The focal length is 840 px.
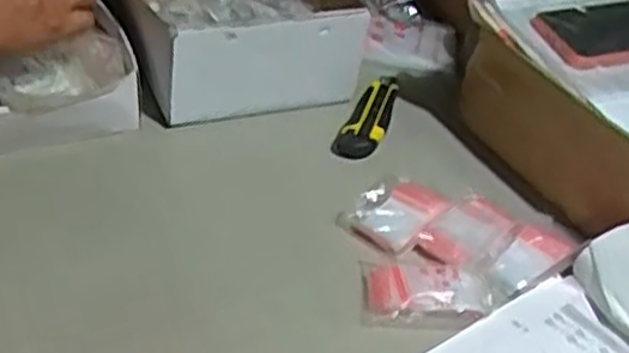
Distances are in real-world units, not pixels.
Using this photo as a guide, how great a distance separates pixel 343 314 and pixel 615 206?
0.261 meters

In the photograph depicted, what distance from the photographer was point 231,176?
0.750 meters

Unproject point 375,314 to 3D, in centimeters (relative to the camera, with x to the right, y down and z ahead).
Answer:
(4.6, 10.3, 63.3)

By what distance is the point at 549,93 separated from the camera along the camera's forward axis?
735mm

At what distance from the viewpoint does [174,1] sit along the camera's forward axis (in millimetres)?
865

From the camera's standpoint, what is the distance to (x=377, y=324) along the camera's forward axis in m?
0.629

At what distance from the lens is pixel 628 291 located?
657 mm

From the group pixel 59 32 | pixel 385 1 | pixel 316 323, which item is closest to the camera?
pixel 316 323

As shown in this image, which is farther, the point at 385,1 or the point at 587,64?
the point at 385,1

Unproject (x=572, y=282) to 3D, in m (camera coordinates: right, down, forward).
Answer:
(0.206, 0.085, 0.679)

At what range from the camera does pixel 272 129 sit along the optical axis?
80.5 centimetres

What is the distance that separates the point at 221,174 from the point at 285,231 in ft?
0.297

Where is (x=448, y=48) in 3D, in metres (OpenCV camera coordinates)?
(0.150, -0.144, 0.938)

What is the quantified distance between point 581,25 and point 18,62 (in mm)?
507

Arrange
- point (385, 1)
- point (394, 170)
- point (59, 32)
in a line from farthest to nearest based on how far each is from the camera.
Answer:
point (385, 1)
point (394, 170)
point (59, 32)

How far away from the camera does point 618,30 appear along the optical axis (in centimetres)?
78.2

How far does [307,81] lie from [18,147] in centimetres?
27.4

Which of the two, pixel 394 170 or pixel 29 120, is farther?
pixel 394 170

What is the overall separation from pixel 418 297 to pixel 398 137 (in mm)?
204

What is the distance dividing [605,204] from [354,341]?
0.872 ft

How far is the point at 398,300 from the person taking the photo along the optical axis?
637 mm

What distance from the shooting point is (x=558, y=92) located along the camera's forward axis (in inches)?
28.52
